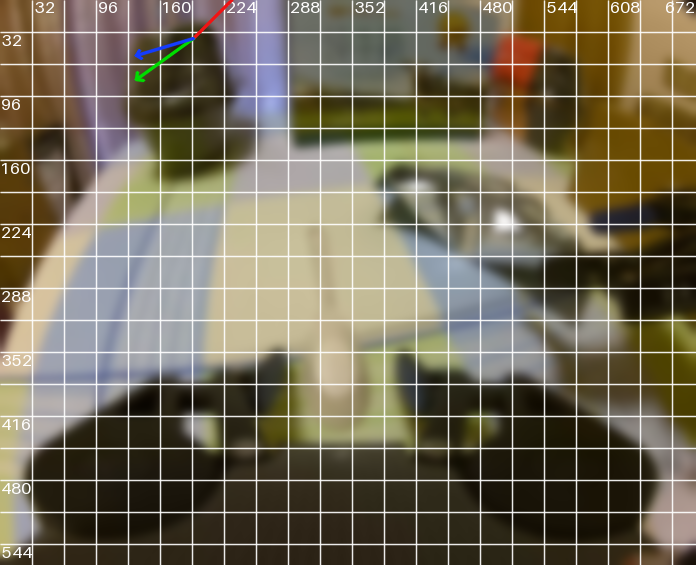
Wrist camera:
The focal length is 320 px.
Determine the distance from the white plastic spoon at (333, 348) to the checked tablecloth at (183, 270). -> 13.9cm
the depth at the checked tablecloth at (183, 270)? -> 22.5cm
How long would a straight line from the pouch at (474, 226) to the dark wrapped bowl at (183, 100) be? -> 28.3cm
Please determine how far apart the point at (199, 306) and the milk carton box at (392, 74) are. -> 33.0cm
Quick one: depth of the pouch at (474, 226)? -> 21.6cm
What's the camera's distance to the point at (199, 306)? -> 20.2cm
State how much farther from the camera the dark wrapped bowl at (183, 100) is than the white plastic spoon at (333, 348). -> 9.1cm
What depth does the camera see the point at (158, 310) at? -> 19.8cm
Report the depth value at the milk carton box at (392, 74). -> 33.1cm
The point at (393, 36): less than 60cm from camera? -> Yes
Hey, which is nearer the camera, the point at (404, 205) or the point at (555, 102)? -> The point at (404, 205)
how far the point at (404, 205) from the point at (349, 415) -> 19.8cm
